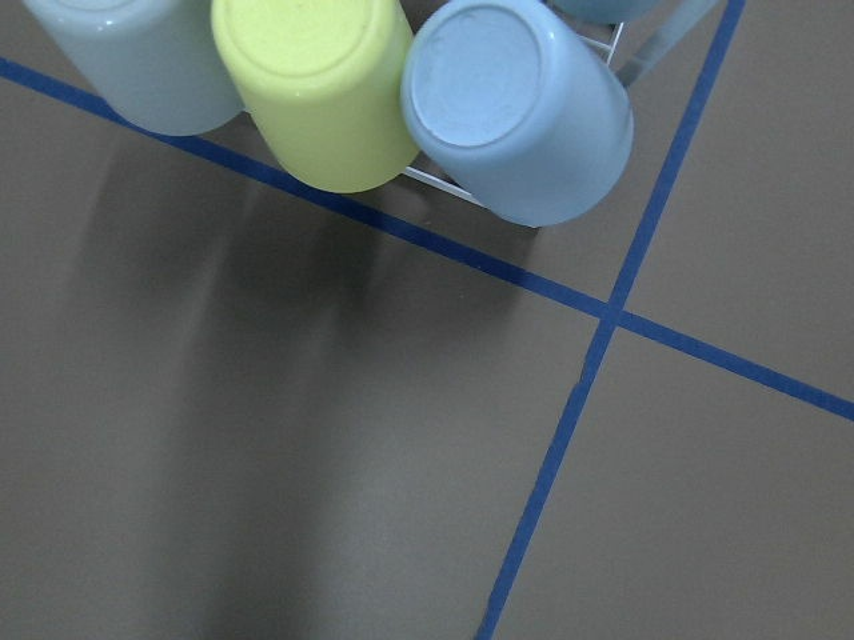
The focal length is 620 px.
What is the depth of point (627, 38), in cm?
35.1
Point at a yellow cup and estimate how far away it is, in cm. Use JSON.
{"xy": [320, 88], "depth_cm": 18.7}
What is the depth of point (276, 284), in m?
0.344
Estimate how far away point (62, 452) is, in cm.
33.9
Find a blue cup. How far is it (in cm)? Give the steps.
Pixel: (514, 107)
Edge pixels: (450, 177), (582, 40)
Span in pixels = √((582 − 450)² + (177 − 40)²) = 190 px
True span ≈ 5.9 cm
Depth = focal length × true span ÷ span in pixels = 620 × 5.9 ÷ 190 = 19.3 cm
